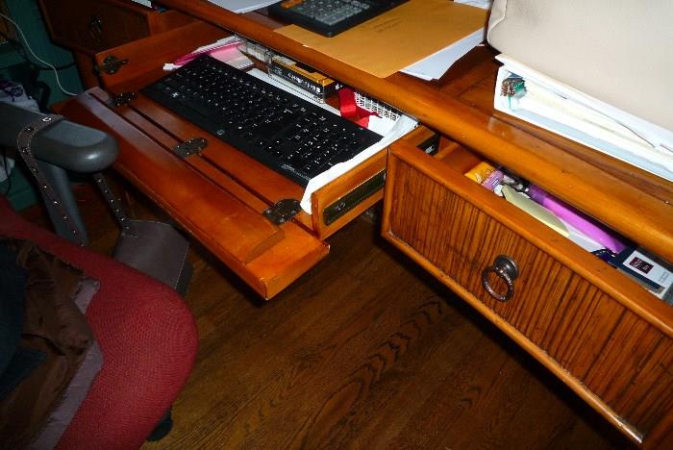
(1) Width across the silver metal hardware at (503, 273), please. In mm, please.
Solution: The silver metal hardware at (503, 273) is roughly 48 millimeters across.
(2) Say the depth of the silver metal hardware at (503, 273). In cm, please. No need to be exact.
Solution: The depth of the silver metal hardware at (503, 273) is 93 centimeters.
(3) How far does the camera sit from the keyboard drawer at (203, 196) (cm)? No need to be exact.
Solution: Measured from the camera, the keyboard drawer at (203, 196) is 107 centimeters away.
